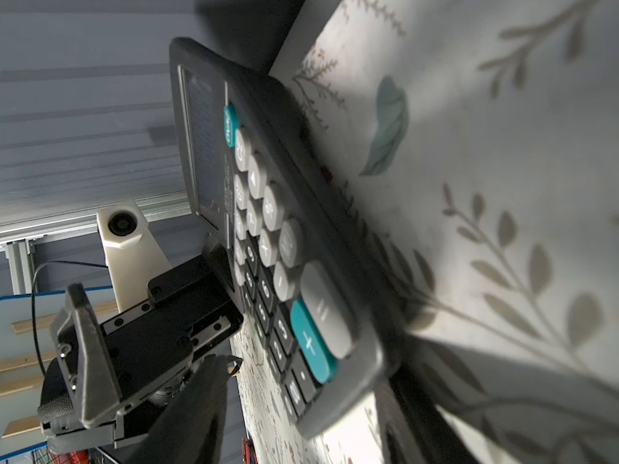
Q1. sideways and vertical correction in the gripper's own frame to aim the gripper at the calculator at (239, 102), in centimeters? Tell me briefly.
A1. Move 2.1 cm left and 6.8 cm up.

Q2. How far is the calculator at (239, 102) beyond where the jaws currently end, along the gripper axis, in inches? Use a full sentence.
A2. For the fingertips to be even with the calculator at (239, 102), the arm must advance 1.4 in.

